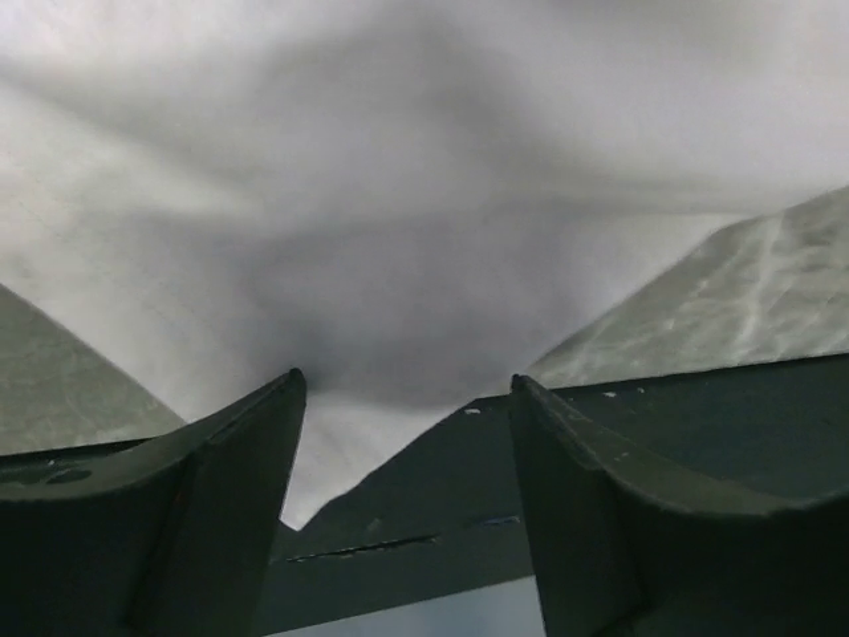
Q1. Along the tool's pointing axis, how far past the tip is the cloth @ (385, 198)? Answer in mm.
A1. 20 mm.

